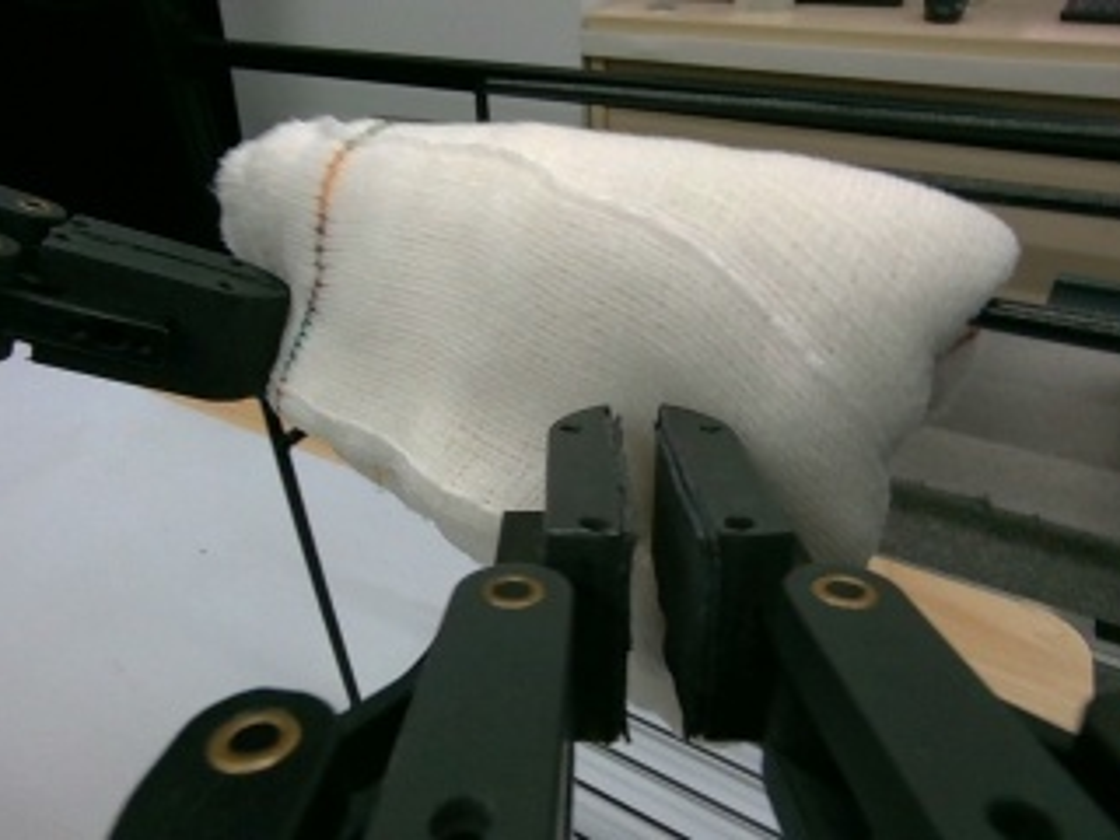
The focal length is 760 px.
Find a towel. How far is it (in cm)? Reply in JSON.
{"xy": [617, 264], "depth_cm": 11.8}
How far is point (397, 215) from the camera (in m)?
0.136
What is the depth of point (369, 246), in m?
0.139
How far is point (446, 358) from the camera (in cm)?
13.5
